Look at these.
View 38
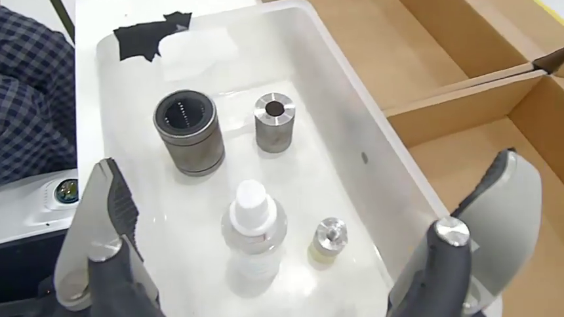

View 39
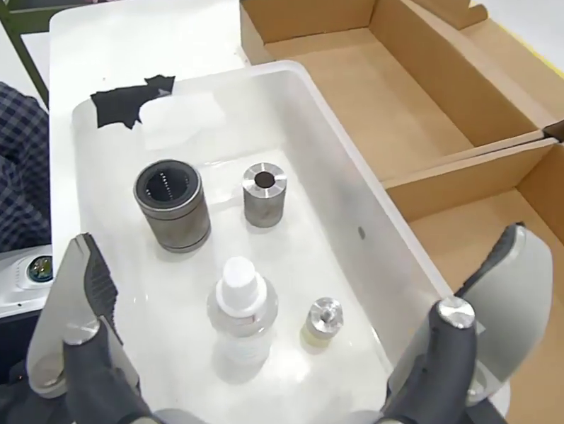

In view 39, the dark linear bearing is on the left.
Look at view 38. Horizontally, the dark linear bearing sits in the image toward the left.
